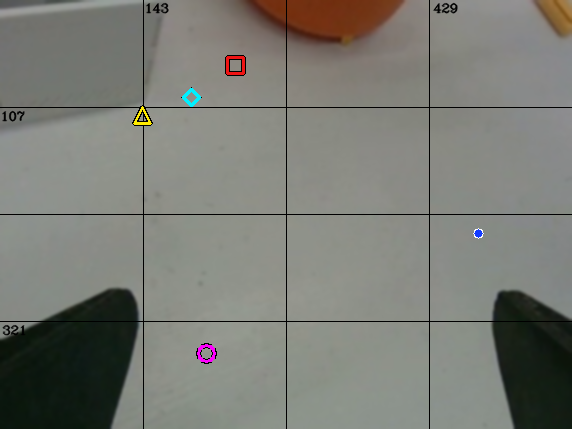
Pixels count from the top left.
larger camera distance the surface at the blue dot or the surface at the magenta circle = surface at the blue dot
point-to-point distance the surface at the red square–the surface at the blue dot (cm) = 20.5
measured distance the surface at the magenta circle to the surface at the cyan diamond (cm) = 16.3
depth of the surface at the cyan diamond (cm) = 38.7
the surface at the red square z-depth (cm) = 40.8
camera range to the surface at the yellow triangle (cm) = 37.0
